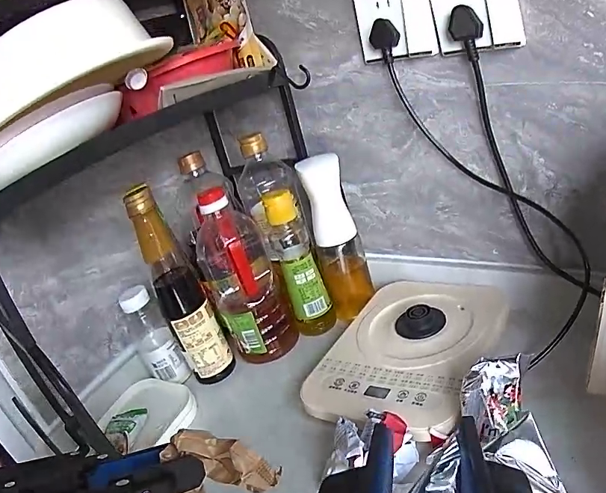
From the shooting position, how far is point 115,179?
57.1 cm

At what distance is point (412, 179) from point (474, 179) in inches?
3.33

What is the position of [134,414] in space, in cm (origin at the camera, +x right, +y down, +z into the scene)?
(-21.1, 18.8, 50.2)

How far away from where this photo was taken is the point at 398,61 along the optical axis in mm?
466

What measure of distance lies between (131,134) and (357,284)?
1.074 ft

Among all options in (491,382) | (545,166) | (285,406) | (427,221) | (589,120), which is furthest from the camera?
(427,221)

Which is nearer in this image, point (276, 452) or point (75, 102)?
point (75, 102)

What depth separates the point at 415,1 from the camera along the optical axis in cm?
41.2

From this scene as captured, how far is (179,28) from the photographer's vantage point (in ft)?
1.955

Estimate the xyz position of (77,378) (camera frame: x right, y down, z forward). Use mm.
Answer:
(-304, 154, 534)

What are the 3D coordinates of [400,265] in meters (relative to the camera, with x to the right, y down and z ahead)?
(0.126, 0.025, 0.589)

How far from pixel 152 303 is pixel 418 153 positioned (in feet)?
1.206

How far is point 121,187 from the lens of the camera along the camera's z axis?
579mm

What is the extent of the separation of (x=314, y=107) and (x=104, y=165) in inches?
10.98

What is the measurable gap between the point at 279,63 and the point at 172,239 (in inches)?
9.45

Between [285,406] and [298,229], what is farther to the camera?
[298,229]

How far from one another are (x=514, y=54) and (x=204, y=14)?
0.399 meters

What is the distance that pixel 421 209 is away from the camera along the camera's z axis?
21.27 inches

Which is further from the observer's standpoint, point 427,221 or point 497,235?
point 427,221

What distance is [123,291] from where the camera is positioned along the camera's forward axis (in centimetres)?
58.9

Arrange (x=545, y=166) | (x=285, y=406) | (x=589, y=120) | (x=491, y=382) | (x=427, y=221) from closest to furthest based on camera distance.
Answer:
(x=491, y=382)
(x=589, y=120)
(x=545, y=166)
(x=285, y=406)
(x=427, y=221)

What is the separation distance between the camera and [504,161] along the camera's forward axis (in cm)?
44.5

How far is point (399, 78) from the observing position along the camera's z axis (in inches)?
18.80
